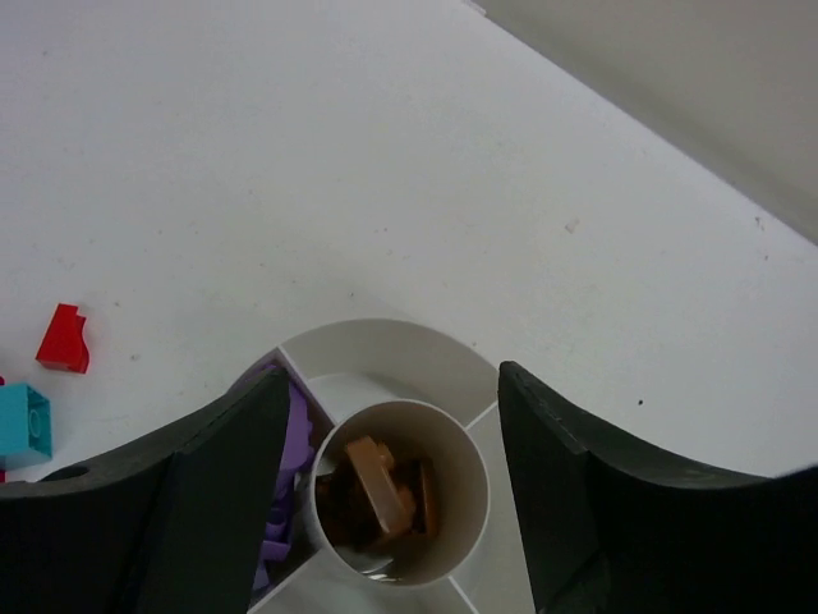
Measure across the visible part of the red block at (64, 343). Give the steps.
Actual span ≈ 3.3 cm
Edges: (60, 369), (71, 306)
Apparent span = √((71 − 60)² + (369 − 306)²) = 64 px
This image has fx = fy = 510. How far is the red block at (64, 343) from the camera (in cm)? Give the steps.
Depth = focal length × actual span / apparent span = 510 × 3.3 / 64 = 26.3 cm
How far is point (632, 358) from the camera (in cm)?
36.8
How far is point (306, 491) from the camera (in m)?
0.168
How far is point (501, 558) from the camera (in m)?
0.250
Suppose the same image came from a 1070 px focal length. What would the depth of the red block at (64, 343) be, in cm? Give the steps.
Depth = focal length × actual span / apparent span = 1070 × 3.3 / 64 = 55.2 cm
